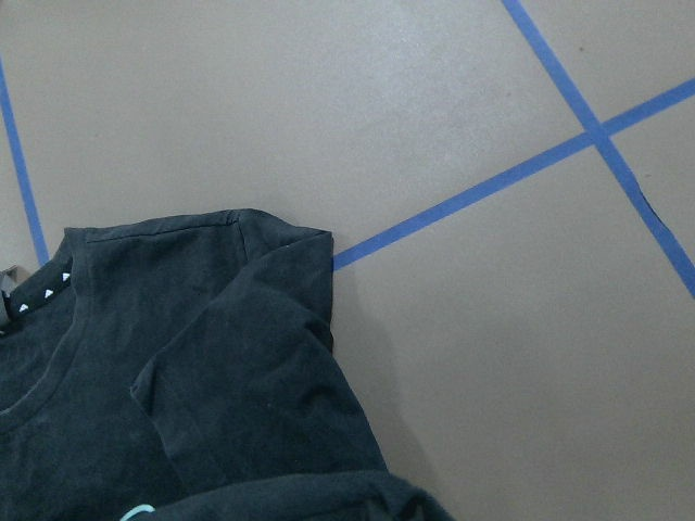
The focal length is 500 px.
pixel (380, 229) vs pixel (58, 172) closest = Pixel (380, 229)
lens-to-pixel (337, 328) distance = 33 cm
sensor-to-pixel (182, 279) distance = 36 cm
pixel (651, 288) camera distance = 29 cm
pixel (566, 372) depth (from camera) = 29 cm
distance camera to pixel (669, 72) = 31 cm
